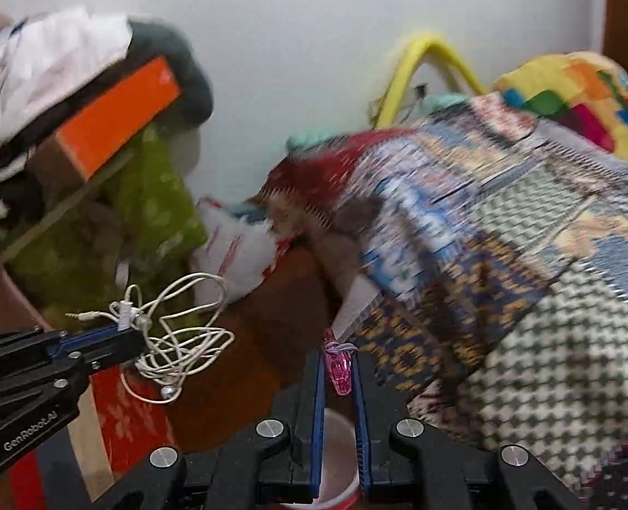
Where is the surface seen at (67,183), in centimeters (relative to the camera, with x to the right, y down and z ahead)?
(-38.2, -11.8, 41.6)

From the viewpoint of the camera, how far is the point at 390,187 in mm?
414

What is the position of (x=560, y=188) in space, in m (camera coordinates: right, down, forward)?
(0.392, -0.115, 0.431)

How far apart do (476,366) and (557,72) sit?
2.583ft

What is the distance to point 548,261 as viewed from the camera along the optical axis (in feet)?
1.109

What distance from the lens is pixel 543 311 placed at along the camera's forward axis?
0.986 ft

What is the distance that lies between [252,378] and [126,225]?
1.594 feet

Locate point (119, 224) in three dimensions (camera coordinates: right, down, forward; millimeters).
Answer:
(-385, -66, 592)

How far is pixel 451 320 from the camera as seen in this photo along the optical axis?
1.222 ft

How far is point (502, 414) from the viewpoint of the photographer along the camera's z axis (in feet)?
0.968

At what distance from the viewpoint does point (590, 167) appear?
50.8 centimetres

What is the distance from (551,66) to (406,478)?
987 mm

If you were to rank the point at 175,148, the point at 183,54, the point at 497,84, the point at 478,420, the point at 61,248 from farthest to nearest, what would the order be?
1. the point at 175,148
2. the point at 497,84
3. the point at 183,54
4. the point at 61,248
5. the point at 478,420

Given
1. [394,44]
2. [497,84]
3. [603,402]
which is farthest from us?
[394,44]

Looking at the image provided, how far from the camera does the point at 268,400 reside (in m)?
0.767

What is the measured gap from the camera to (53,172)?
401 mm

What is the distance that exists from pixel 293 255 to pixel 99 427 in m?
0.783

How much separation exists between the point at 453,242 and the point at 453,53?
4.090 ft

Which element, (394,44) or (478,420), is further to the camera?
(394,44)

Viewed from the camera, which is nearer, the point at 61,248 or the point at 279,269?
the point at 61,248

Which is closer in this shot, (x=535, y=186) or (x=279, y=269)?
(x=535, y=186)

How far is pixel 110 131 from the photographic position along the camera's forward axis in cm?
43.5

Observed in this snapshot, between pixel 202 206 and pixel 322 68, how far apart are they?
25.09 inches
